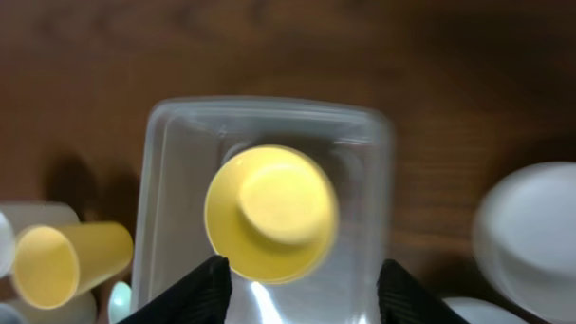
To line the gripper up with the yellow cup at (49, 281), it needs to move 0.25 m to the left.
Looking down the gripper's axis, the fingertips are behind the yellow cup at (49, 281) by 0.15 m.
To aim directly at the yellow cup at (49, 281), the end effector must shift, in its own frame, down.
